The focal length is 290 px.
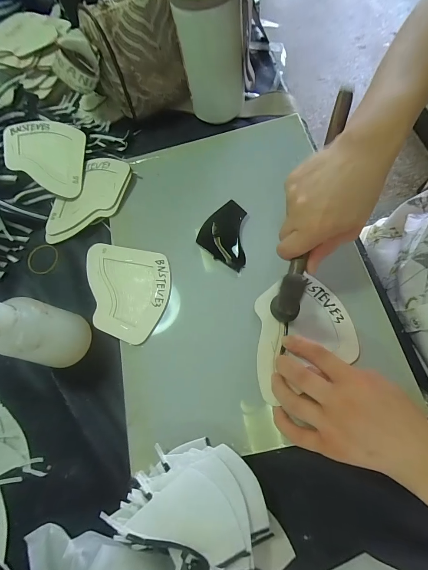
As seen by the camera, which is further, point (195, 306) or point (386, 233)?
point (386, 233)

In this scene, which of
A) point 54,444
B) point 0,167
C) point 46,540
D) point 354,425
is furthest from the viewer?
point 0,167

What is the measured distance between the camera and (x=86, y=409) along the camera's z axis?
0.320 meters

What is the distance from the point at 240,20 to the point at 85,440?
0.517 meters

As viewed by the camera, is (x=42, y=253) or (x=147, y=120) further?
(x=147, y=120)

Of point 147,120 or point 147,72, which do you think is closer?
point 147,72

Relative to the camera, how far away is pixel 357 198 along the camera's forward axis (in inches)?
9.59

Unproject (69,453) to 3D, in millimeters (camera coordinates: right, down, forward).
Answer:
(-156, 183, 307)

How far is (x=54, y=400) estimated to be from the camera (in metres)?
0.332

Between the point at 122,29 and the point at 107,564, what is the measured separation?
1.838ft

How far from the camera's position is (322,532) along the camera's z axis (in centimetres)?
25.4

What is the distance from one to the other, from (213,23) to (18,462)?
54.0 cm

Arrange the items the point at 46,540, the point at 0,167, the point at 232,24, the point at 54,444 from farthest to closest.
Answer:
the point at 0,167, the point at 232,24, the point at 54,444, the point at 46,540

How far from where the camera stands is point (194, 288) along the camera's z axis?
33.7 centimetres

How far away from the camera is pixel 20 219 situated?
422 mm

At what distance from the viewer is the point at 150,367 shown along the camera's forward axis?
318 millimetres

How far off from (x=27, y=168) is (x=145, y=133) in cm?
17.9

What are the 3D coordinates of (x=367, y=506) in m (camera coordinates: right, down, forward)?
(0.140, 0.202, 0.255)

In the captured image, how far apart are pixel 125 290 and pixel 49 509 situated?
0.237 metres

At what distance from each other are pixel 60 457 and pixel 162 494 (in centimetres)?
14.6

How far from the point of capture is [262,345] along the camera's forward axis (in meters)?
0.301

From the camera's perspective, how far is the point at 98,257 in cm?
36.8

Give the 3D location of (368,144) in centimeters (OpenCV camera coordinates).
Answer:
(13.5, -12.2, 25.3)
